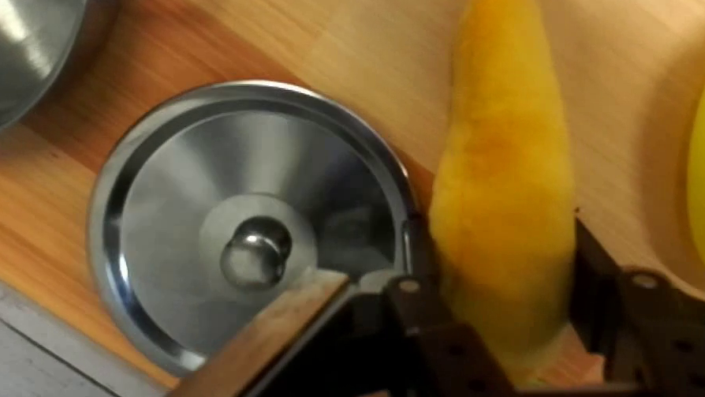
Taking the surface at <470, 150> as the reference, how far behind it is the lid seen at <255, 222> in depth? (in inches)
About 1.5in
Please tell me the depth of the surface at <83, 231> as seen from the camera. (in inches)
About 7.5in
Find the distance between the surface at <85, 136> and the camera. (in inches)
About 7.2in
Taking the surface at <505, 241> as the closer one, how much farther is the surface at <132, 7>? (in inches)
About 1.4in
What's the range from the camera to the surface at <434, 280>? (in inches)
About 5.2in
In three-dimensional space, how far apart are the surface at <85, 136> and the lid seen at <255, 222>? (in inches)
About 2.3in
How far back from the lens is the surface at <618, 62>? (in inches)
About 6.0in
